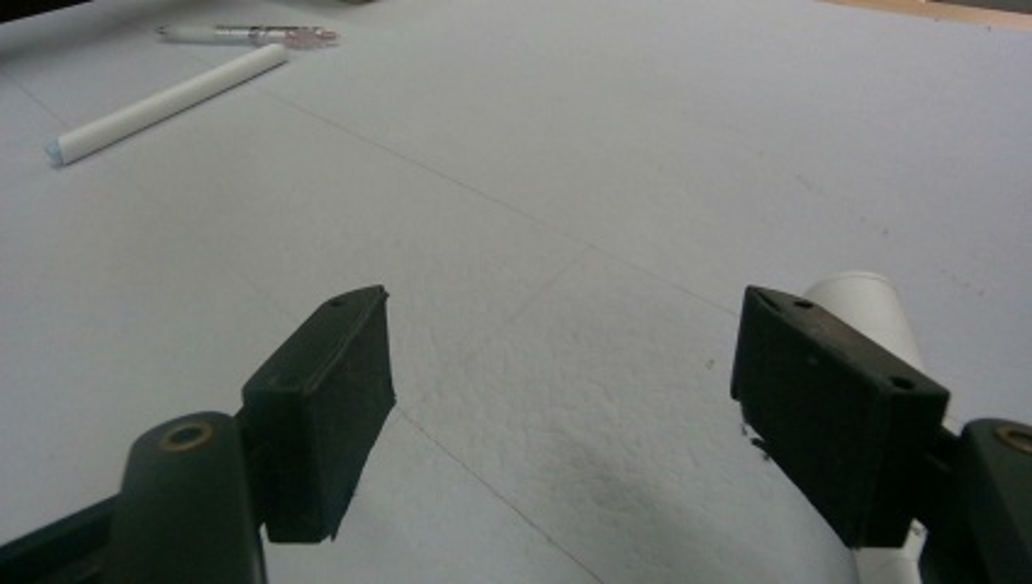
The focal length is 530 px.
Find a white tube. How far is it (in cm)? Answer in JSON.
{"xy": [101, 132], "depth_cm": 27.3}
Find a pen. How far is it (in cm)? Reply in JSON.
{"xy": [298, 37], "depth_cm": 36.1}
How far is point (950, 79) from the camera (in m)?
0.268
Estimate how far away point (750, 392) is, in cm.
9.4
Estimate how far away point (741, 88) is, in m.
0.275
